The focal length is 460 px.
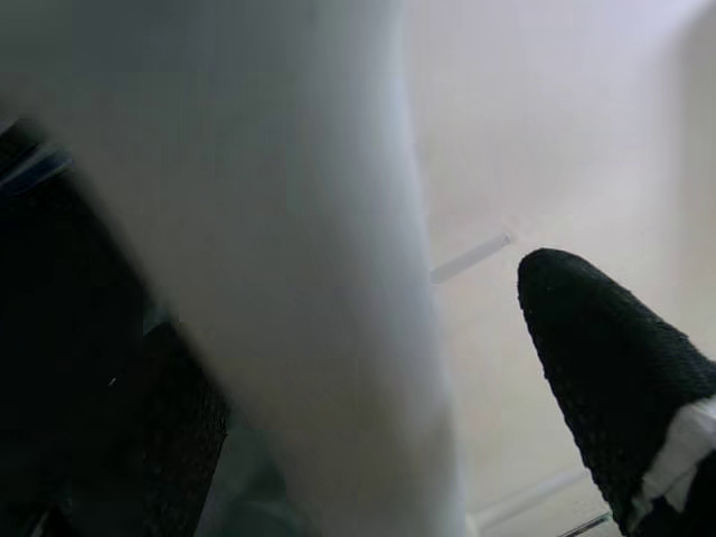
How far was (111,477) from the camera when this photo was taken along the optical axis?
0.223ft

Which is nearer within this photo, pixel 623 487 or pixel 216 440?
pixel 623 487

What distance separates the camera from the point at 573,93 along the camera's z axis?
2.558ft

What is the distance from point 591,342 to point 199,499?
76 millimetres

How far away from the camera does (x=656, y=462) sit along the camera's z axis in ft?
0.209

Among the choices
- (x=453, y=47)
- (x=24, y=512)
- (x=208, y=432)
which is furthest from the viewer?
(x=453, y=47)

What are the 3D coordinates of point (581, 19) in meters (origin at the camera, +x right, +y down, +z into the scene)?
(0.362, -0.405, 0.754)

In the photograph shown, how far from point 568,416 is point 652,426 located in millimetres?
22

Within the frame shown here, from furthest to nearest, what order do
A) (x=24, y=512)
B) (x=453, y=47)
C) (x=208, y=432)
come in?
(x=453, y=47) → (x=208, y=432) → (x=24, y=512)

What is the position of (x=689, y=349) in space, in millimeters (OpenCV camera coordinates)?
(48, 13, 66)

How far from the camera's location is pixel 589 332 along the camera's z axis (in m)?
0.077

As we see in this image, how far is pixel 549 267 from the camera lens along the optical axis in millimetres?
93

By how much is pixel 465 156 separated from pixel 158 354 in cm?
75.6

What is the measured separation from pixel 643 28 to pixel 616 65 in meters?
0.071

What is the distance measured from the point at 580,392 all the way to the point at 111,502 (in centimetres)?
7.7

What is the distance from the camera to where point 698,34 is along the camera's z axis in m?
0.786

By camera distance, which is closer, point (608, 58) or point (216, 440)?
point (216, 440)

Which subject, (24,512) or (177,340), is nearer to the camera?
(24,512)

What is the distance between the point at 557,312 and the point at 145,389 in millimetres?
74

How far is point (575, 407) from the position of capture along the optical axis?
81 millimetres

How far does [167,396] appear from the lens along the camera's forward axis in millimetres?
77

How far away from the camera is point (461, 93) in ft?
2.467

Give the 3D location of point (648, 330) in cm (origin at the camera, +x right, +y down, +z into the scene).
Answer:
(4.3, 1.0, 6.9)
